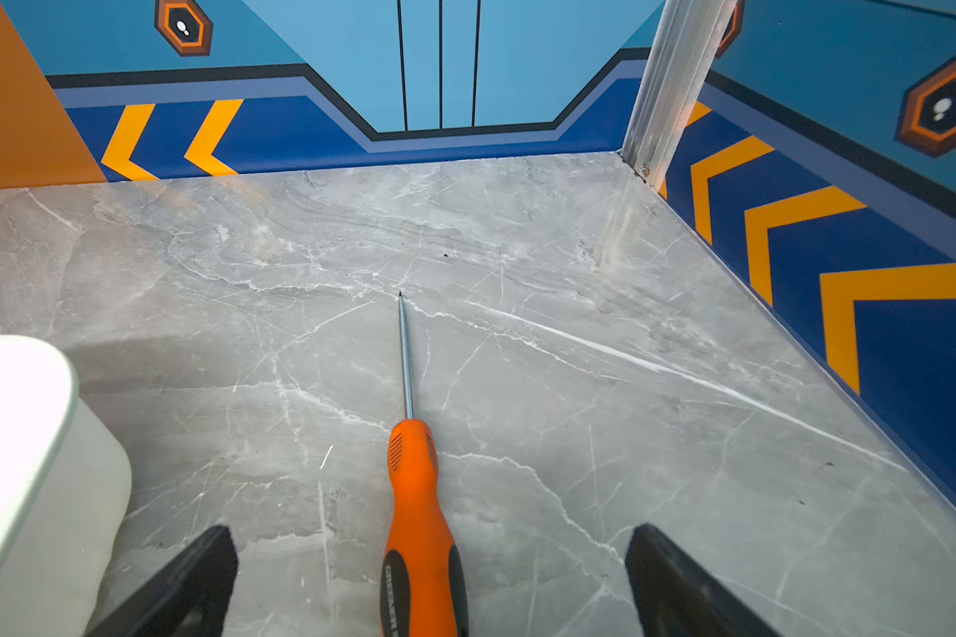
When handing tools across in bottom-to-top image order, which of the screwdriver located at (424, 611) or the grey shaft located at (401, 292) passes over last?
the grey shaft

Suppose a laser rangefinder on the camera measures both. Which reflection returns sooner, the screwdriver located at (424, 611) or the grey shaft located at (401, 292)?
the screwdriver

